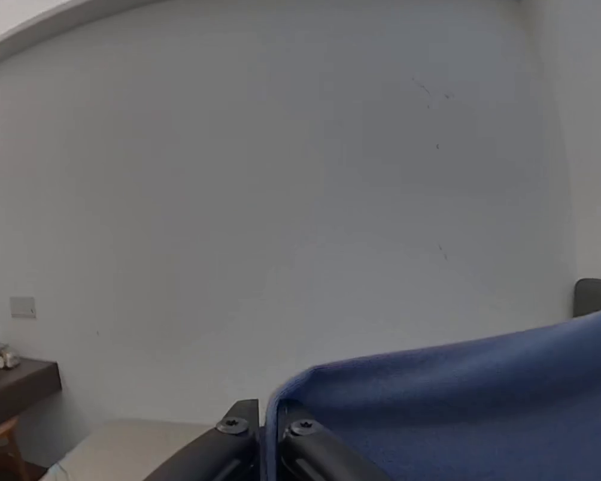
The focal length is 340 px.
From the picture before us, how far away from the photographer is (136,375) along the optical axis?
3.844 ft

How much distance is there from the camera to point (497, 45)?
1.189 m

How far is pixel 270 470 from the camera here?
0.082 m

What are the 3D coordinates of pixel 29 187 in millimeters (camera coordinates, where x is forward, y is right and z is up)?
(1204, -1213, 256)

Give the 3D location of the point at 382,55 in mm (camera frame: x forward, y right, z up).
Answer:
(1201, 332, 725)

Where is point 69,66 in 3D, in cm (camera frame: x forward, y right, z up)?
(123.2, -106.6, 84.6)

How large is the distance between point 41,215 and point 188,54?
3.087ft

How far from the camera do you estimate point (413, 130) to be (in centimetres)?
118.9

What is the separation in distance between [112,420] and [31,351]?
52.6 centimetres

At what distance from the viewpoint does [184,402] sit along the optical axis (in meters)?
1.165

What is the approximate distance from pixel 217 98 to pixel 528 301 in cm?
144.3

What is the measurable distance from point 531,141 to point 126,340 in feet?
5.983

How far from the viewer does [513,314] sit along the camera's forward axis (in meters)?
1.154

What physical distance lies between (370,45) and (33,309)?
5.974 feet

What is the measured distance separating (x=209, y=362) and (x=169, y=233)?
0.501 meters

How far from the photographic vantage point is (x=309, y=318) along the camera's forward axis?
3.842 ft

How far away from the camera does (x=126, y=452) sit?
91.2 centimetres

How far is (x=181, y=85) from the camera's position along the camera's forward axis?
3.981 feet
